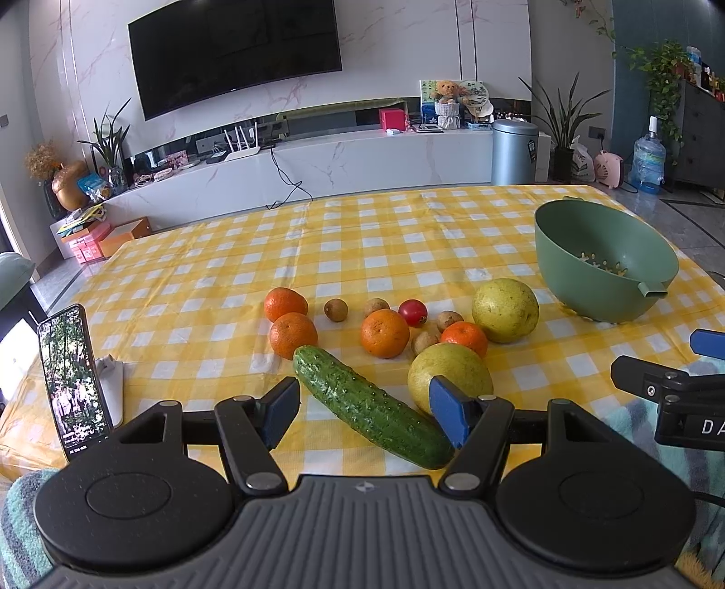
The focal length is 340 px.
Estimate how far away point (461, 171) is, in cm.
177.8
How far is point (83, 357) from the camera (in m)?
0.249
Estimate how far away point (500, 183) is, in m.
1.637
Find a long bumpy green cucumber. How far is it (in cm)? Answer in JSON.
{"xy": [369, 408], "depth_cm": 23.9}
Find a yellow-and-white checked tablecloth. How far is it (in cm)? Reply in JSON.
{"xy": [398, 236], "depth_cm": 51.2}
